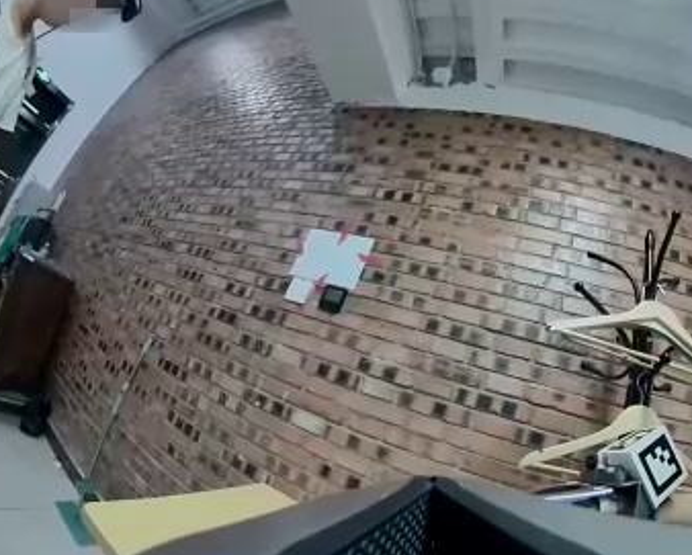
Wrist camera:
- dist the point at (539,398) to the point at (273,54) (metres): 3.24
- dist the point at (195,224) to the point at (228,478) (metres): 1.28
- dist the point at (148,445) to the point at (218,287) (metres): 0.77
